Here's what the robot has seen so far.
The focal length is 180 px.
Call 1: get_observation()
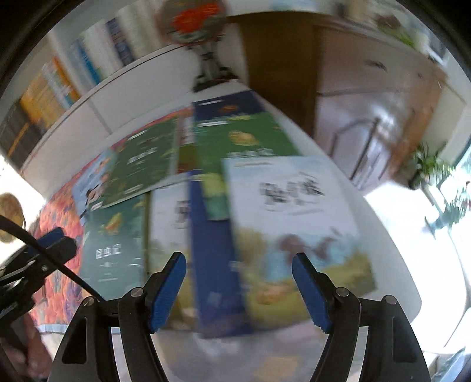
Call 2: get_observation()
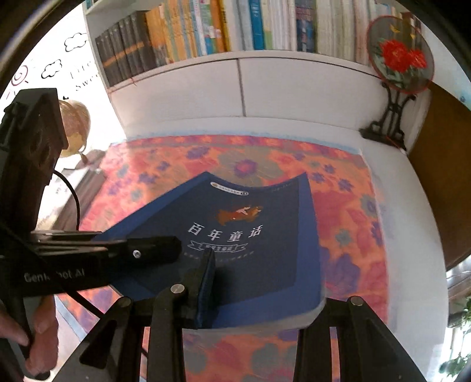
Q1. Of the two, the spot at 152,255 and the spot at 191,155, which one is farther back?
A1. spot at 191,155

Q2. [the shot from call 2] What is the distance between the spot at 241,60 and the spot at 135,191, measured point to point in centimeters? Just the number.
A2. 37.8

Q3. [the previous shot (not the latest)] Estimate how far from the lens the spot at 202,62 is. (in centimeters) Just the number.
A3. 41.1

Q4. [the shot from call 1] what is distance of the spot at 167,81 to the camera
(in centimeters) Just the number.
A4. 43.1

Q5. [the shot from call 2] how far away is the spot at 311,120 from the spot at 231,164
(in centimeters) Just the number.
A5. 27.4

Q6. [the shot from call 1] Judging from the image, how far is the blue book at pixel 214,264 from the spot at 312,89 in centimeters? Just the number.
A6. 33.3

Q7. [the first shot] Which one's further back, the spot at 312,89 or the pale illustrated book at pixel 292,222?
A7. spot at 312,89

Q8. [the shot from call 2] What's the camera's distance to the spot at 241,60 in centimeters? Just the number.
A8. 32.6

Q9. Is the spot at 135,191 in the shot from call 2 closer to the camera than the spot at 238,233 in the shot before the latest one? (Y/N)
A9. N

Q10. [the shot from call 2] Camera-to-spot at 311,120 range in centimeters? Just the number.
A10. 40.9

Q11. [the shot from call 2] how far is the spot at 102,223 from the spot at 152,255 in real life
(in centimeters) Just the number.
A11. 23.8

